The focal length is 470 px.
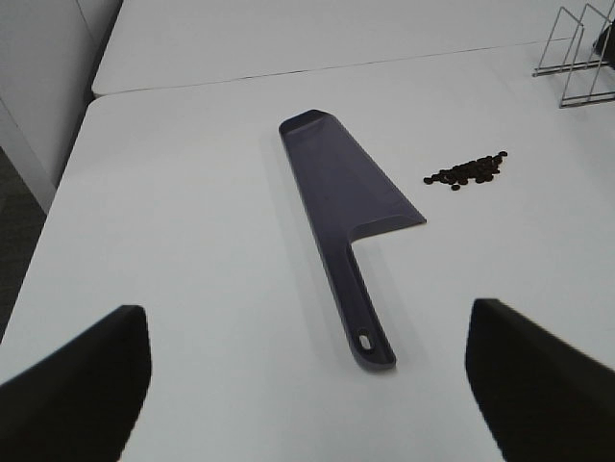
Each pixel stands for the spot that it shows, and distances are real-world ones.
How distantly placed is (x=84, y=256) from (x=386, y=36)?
0.528 metres

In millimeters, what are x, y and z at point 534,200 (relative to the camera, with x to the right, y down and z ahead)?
(231, -10, 482)

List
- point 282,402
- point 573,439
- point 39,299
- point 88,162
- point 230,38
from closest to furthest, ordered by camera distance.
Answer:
1. point 573,439
2. point 282,402
3. point 39,299
4. point 88,162
5. point 230,38

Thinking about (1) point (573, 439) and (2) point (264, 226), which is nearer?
(1) point (573, 439)

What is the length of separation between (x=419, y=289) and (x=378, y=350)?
0.074m

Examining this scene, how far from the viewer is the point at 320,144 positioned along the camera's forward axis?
56.1cm

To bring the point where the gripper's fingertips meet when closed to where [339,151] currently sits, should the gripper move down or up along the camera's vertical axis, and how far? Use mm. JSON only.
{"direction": "up", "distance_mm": 100}

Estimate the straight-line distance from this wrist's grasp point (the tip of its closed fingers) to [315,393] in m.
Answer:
0.264

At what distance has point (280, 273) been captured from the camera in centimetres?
44.2

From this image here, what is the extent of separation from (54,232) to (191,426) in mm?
266

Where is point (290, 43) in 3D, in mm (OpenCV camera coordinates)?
(-23, -255, 731)

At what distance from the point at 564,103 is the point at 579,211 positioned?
0.183 m

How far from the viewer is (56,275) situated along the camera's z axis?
457mm

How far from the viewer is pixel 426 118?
0.585 meters

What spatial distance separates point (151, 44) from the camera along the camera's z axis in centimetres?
75.9

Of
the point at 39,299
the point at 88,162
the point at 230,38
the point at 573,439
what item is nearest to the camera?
the point at 573,439

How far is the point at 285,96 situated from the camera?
2.090ft

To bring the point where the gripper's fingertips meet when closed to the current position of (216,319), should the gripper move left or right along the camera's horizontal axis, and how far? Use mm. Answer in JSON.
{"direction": "left", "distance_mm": 77}

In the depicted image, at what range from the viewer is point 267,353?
387 mm

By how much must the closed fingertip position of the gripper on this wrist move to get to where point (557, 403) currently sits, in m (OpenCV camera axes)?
(0.043, 0.001, -0.038)

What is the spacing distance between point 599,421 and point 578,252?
41.7 cm

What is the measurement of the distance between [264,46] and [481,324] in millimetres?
688

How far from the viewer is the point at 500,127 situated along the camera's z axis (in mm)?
565

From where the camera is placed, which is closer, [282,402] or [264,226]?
[282,402]

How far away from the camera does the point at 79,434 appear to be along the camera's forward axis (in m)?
0.085

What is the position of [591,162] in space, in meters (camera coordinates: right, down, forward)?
(0.307, -0.052, 0.514)
